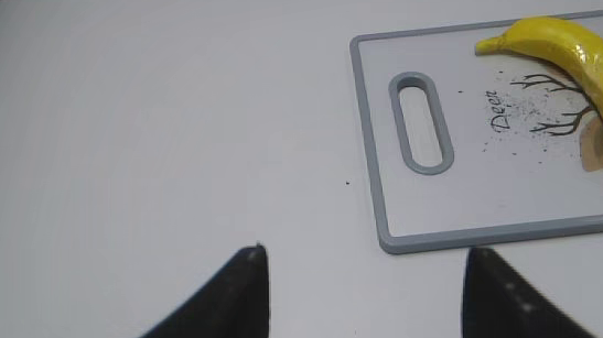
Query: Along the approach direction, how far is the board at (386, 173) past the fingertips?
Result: 28 centimeters.
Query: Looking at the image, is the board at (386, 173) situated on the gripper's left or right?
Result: Right.
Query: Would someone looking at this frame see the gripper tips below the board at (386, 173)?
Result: Yes.
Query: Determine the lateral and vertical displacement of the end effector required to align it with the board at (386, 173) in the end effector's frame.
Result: 2 centimeters right; 9 centimeters down.
